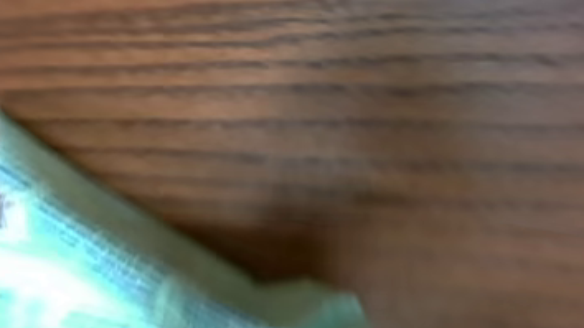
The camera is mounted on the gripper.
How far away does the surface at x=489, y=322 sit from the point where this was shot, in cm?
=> approx. 14.2 cm
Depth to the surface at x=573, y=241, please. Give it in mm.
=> approx. 137 mm
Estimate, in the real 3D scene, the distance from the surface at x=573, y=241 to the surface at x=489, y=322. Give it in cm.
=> approx. 3.0 cm
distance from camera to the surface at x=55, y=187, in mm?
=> approx. 155 mm
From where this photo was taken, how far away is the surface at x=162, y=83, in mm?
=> approx. 152 mm
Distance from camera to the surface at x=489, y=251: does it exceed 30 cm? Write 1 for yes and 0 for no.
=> 0
